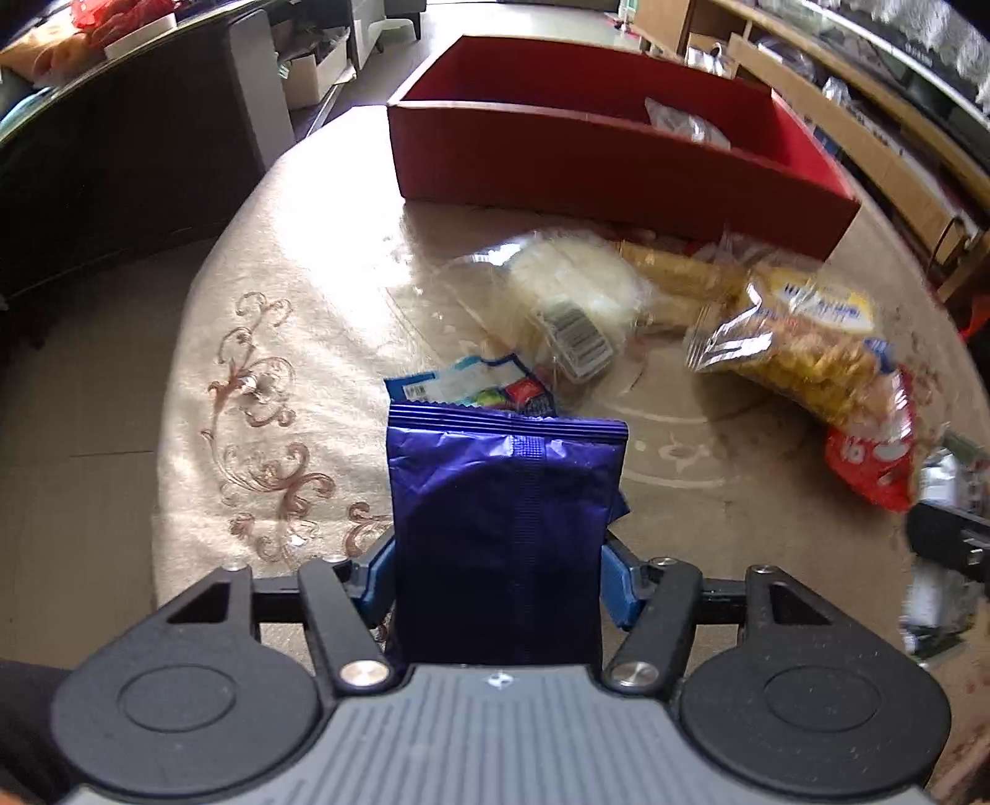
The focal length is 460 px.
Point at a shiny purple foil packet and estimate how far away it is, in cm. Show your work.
Pixel: (501, 527)
Edge pixels: (395, 533), (604, 539)
Span in the image = √((604 - 395)² + (539 - 533)²) = 209 px
Physical span ≈ 6.0 cm
Depth = focal length × physical span / span in the image = 460 × 6.0 / 209 = 13.2 cm
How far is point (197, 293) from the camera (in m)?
0.225
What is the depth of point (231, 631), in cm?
6.3
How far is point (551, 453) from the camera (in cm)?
13.4
